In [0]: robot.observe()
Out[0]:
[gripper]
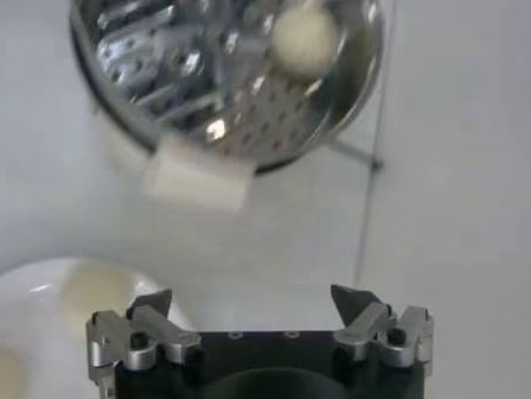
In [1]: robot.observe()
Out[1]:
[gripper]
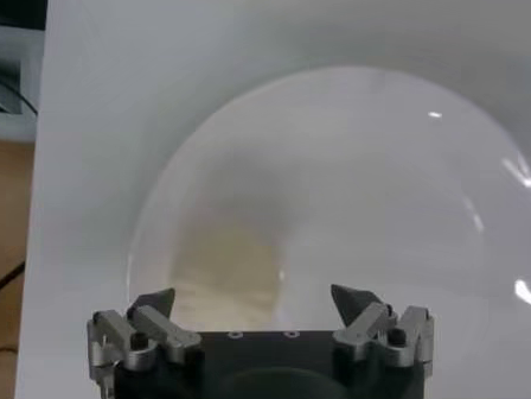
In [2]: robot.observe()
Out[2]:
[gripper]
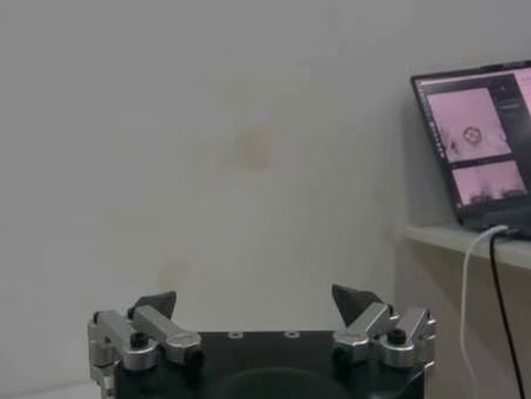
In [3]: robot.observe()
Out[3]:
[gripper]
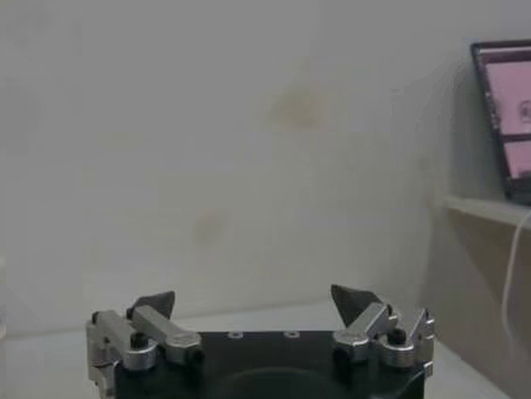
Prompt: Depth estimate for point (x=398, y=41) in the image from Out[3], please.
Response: 64.8 cm

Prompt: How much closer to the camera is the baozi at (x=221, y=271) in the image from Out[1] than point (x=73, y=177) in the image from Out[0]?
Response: 18.1 cm

